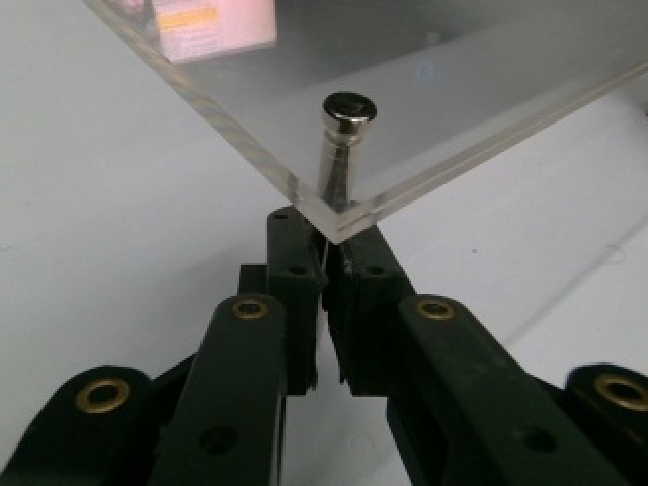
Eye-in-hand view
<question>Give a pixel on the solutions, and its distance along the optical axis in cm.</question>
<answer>not in frame</answer>
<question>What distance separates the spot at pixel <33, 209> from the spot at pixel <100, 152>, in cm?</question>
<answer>2.7 centimeters</answer>
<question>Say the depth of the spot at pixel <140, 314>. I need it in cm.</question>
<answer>10.8 centimeters</answer>
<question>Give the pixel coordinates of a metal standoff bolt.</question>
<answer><347, 142></answer>
